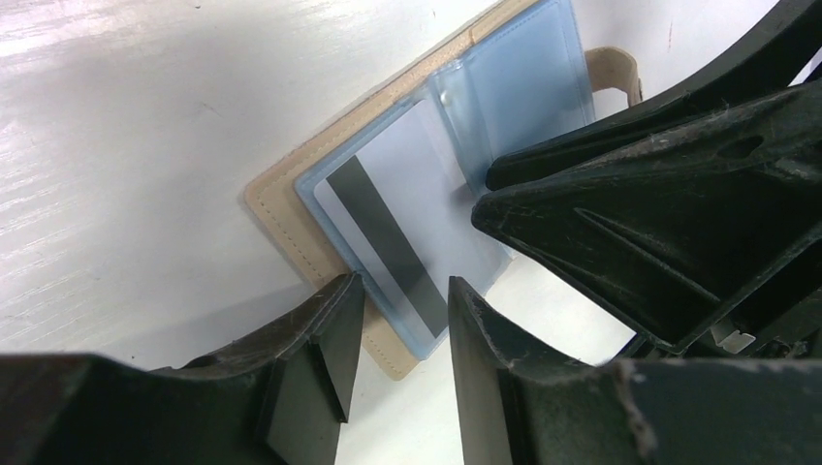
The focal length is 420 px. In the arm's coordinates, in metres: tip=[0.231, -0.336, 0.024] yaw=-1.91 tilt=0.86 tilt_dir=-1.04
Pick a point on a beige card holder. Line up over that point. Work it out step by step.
Beige card holder: at (272, 199)
Where the gripper would land: (384, 273)
Offset right in the image ≈ -0.039 m
Offset up in the image ≈ 0.032 m
Image right, in the arm's axes = (cos(yaw), sin(yaw)) = (cos(-1.91), sin(-1.91)) = (-0.333, -0.943)
Image up, in the arm's axes = (-sin(yaw), cos(yaw)) = (0.943, -0.333)
Move = offset right × image right + offset up × image up = -0.039 × (-0.333, -0.943) + 0.032 × (0.943, -0.333) = (0.043, 0.026) m
New position = tip + move = (0.231, -0.336) + (0.043, 0.026) = (0.274, -0.310) m
Length of the move = √(0.043² + 0.026²) = 0.050 m
Lined up before moving (within 0.02 m)? 0.050 ≥ 0.02, so no
